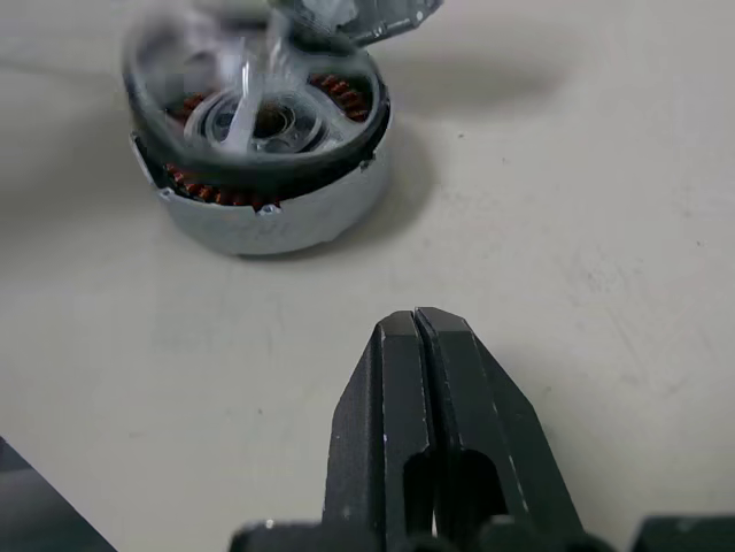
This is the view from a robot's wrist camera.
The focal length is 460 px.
Question: Of the surface at (472, 500) and the surface at (183, 82), is the latter farther from the camera? (yes/no)
Answer: yes

Question: How far away does the motor housing at (262, 220) sit from the point where this was shot? Give it in m.
Answer: 0.147 m

Question: Is the surface at (595, 301) or the surface at (467, 133) the nearer one?
Answer: the surface at (595, 301)

Question: Farther one, the surface at (393, 335) or the surface at (645, 288)?
Answer: the surface at (645, 288)

Question: At what distance from the camera does the surface at (177, 136) appear? Give it in m.
Answer: 0.150 m

Question: How far do you reckon the motor housing at (262, 220) is from the surface at (467, 133)? Give it in m.
Answer: 0.104 m

